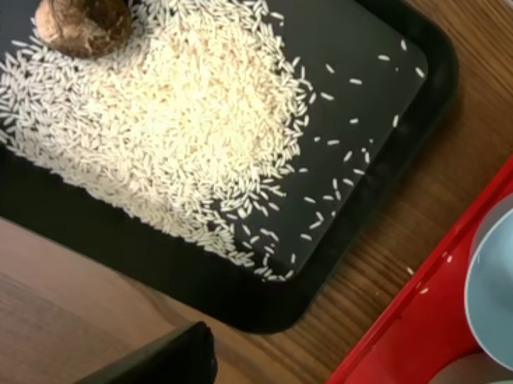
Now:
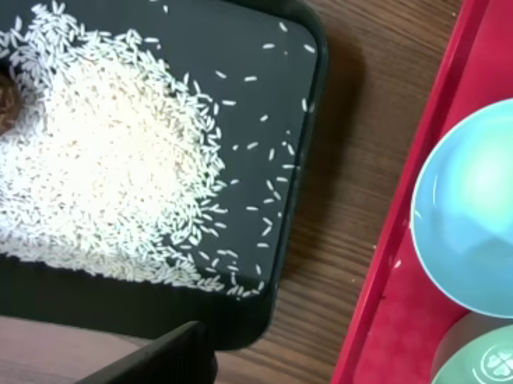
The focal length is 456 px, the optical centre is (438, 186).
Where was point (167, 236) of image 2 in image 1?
[217, 201]
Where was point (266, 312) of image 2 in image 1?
[297, 304]
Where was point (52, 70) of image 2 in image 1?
[171, 12]
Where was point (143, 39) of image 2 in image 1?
[269, 12]
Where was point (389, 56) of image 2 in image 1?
[487, 102]
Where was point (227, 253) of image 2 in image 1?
[269, 234]
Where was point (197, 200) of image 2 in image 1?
[261, 176]
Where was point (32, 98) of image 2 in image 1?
[141, 31]
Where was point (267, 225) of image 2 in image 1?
[318, 220]
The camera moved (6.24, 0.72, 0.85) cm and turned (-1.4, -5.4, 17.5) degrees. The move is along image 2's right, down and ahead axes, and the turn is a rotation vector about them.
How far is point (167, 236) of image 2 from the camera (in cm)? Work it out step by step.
In image 1: (217, 201)
Lens distortion: small
With the camera's turn undone = (217, 201) rotated by (1.4, 5.4, -17.5) degrees = (280, 246)
Shift in x = 280 - 167 = 113 px
Pixels from centre = 280 - 438 = -158 px
Depth = (focal length * move right - pixels from centre * move ahead) / shift = (456 * 6.24 - (-158) * 0.85) / 113 = (2845.44 - (-134.3)) / 113 = 2979.74 / 113 = 26.4 cm
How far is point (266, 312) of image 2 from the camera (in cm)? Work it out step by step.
In image 1: (297, 304)
Lens distortion: small
With the camera's turn undone = (297, 304) rotated by (1.4, 5.4, -17.5) degrees = (382, 320)
Shift in x = 382 - 266 = 116 px
Pixels from centre = 382 - 438 = -56 px
Depth = (focal length * move right - pixels from centre * move ahead) / shift = (456 * 6.24 - (-56) * 0.85) / 116 = (2845.44 - (-47.6)) / 116 = 2893.04 / 116 = 24.9 cm
